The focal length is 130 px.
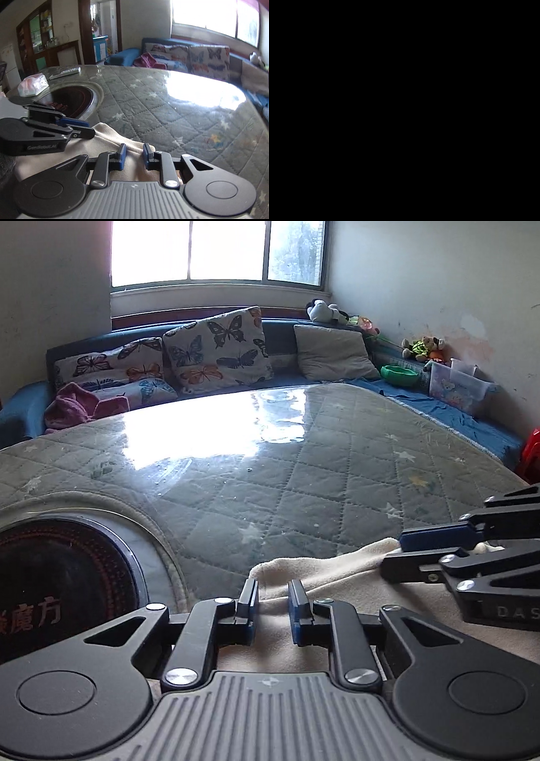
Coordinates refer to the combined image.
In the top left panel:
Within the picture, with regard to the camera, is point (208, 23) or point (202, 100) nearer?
point (202, 100)

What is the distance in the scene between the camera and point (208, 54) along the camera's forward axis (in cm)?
131.2

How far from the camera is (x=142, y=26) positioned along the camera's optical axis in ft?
5.13

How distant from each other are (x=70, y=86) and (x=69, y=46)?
85.77 inches

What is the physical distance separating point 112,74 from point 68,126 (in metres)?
0.34

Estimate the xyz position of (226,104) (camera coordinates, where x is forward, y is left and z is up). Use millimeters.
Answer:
(290, -266, 35)

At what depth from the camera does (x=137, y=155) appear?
14.4cm

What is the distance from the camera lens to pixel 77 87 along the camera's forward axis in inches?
15.23

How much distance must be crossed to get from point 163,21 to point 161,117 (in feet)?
6.20

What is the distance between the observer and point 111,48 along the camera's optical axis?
149.47 inches

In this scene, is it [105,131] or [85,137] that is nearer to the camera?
[85,137]

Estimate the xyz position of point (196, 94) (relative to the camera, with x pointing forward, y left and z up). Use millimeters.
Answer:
(327, -181, 64)

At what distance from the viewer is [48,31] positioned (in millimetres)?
2145

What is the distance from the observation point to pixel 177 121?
0.791 ft

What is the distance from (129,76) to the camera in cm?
43.0

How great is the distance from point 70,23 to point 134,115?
2725 millimetres

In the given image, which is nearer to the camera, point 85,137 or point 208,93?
point 85,137
